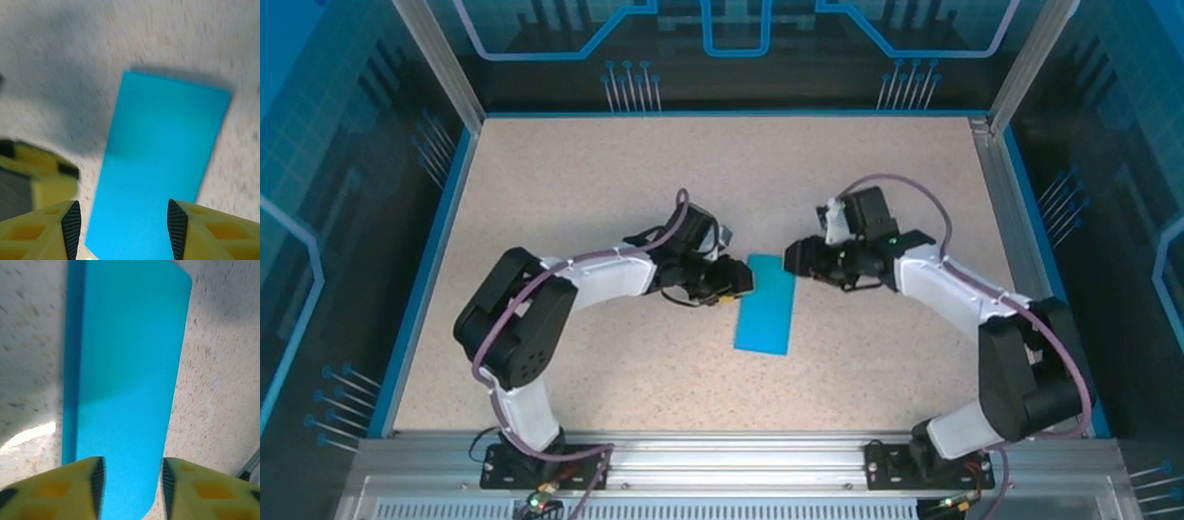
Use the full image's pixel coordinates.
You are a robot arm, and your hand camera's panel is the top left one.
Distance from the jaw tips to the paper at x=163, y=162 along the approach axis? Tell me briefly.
Along the tool axis, the paper at x=163, y=162 sits beyond the tool tip by 8.6 centimetres.
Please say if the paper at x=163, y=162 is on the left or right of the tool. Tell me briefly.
To grasp the paper at x=163, y=162, the jaws have to slide right.
